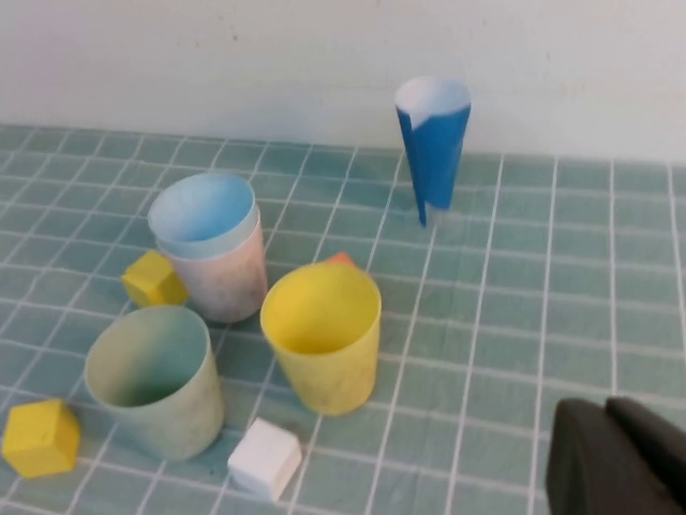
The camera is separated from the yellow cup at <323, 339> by 489 millimeters.
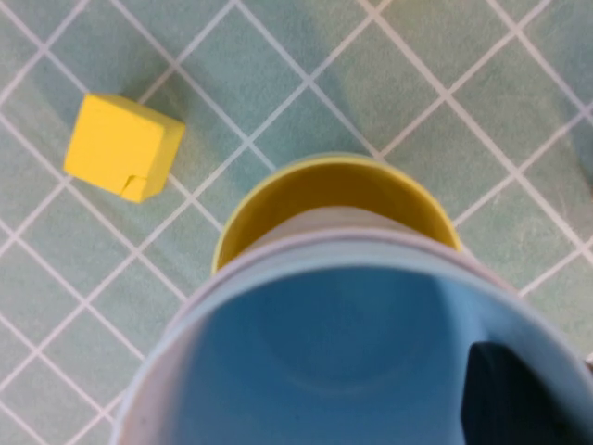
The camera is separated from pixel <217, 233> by 300 millimeters.
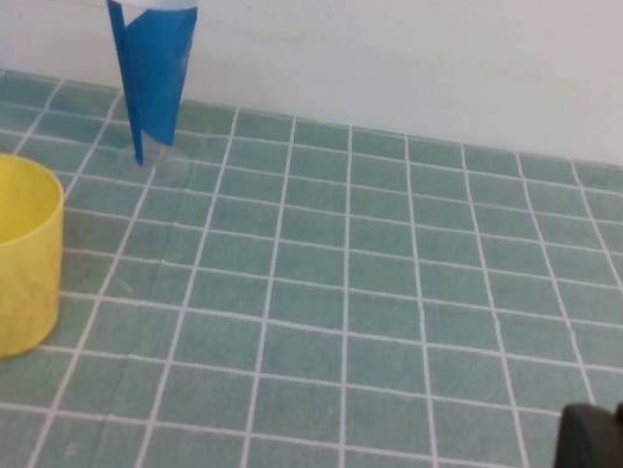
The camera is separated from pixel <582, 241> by 569 millimeters.
